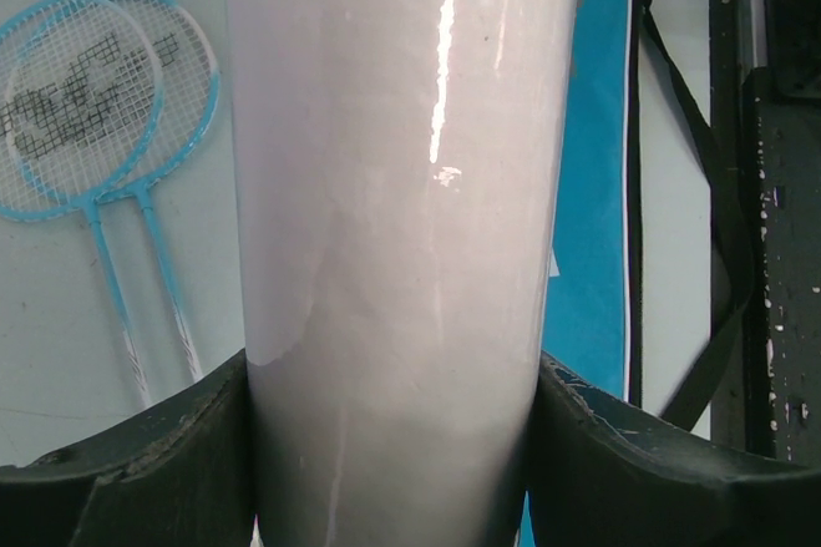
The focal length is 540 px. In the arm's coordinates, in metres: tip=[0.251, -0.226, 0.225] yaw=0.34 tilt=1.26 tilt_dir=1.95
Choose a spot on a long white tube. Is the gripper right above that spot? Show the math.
Long white tube: at (399, 84)
Where the gripper would land: (394, 352)
Gap right in the picture ~ 0.013 m
Gap up in the picture ~ 0.018 m
Picture right, in the arm's axes = (cos(yaw), sin(yaw)) = (cos(0.34), sin(0.34)) = (0.943, 0.333)
Picture up, in the arm's axes = (-sin(yaw), cos(yaw)) = (-0.333, 0.943)
Move = gap right * picture right + gap up * picture up = 0.013 * (0.943, 0.333) + 0.018 * (-0.333, 0.943) = (0.006, 0.021) m
New position = tip + move = (0.251, -0.226) + (0.006, 0.021) = (0.257, -0.205) m
Length of the move = sqrt(0.006**2 + 0.021**2) = 0.022 m
Lined up (within 0.02 m)? 0.022 >= 0.02, so no
